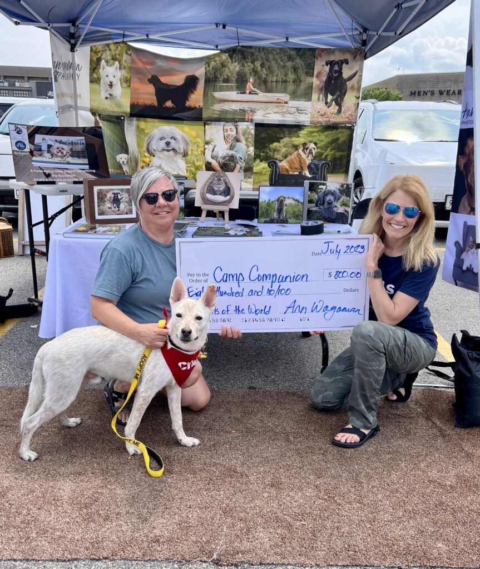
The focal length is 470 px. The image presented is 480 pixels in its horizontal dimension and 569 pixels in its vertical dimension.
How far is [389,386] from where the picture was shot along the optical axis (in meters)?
2.89

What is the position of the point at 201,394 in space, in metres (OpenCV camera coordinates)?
(-0.24, 0.69, 2.93)

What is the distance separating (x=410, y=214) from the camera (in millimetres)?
2625

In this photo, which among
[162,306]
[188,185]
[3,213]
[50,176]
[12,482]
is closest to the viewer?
[12,482]

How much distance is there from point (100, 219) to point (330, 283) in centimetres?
184

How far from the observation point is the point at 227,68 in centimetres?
504

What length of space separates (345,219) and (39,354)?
2566 millimetres

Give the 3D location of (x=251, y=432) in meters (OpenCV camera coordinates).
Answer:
(0.07, 0.87, 2.76)

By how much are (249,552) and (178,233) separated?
6.29 feet

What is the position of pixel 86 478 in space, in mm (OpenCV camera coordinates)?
(-760, 960, 2305)

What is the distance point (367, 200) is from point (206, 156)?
69.7 inches

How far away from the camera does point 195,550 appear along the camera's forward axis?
6.21 ft

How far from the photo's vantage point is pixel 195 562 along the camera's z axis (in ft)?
6.04

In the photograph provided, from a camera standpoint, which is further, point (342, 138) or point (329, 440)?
point (342, 138)

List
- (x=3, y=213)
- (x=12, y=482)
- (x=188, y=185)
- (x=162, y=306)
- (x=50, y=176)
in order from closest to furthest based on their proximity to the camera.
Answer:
(x=12, y=482), (x=162, y=306), (x=50, y=176), (x=188, y=185), (x=3, y=213)

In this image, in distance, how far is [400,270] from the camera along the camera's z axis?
2766 mm

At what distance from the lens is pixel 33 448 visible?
8.23 feet

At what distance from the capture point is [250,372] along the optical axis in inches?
142

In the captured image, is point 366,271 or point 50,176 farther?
point 50,176

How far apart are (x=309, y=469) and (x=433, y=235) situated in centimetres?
150

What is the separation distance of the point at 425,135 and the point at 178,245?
6.49 meters

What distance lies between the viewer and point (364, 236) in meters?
2.84

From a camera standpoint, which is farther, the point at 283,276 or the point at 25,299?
the point at 25,299
